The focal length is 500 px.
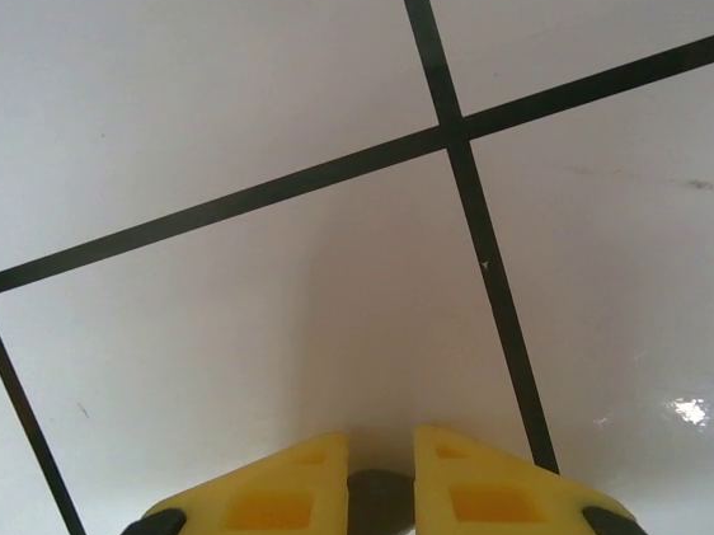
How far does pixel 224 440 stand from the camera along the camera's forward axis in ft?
0.330

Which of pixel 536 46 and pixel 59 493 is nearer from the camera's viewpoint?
pixel 536 46

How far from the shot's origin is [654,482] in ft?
0.294

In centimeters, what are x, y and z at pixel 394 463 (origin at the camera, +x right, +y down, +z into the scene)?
(0.7, 3.8, 9.6)

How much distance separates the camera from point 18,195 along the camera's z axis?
0.320 feet

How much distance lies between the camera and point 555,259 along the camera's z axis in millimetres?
85

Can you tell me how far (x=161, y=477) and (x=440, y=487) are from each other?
0.212 feet

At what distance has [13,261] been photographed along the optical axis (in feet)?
0.329

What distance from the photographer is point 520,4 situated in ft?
0.260

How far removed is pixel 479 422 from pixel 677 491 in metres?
0.038

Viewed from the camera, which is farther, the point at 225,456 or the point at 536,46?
the point at 225,456

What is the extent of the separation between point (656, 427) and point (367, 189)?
0.067 m

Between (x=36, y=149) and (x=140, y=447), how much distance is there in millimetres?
62

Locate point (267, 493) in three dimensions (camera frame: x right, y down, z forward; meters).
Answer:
(-0.013, 0.032, 0.071)

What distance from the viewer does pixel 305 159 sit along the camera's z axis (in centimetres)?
8.9

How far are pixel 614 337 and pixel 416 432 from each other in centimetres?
3.9

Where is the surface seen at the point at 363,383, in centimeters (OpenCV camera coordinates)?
(0.1, 2.2, 9.4)

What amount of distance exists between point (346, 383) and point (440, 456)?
0.079 feet

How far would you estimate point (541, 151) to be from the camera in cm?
8.3

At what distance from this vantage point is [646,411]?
0.088 metres
